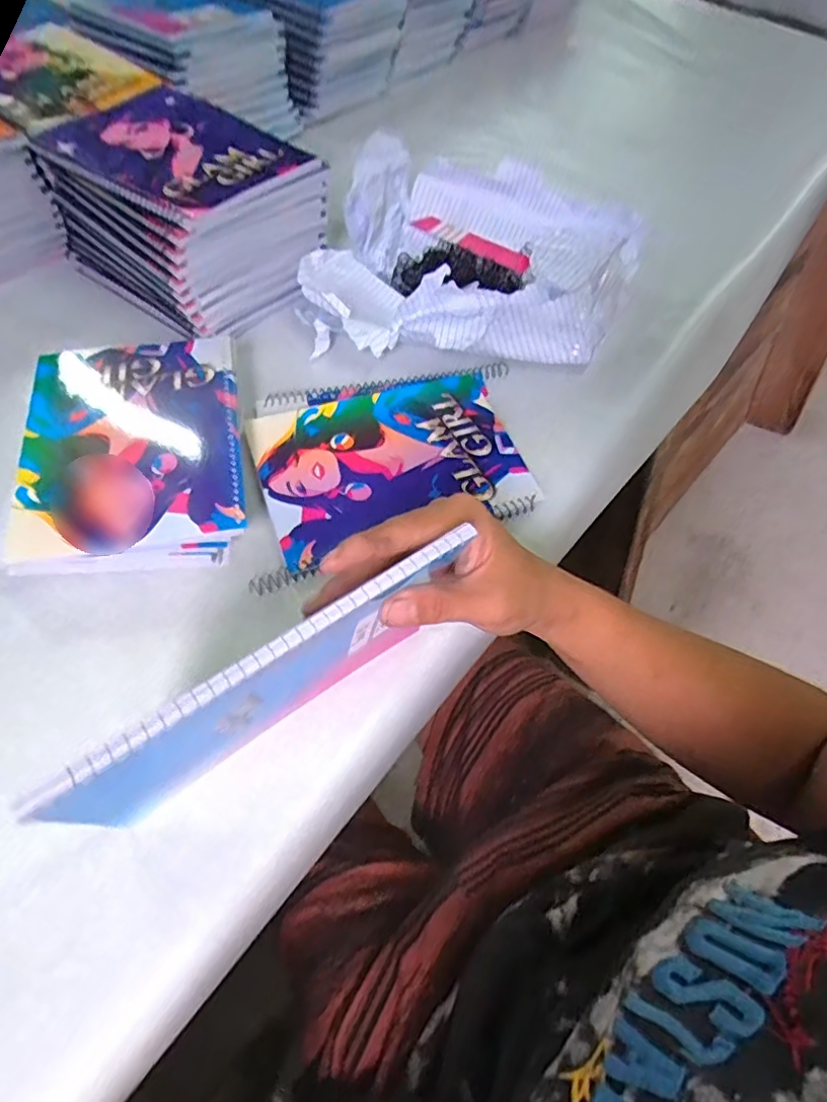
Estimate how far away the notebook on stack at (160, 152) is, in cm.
50.1
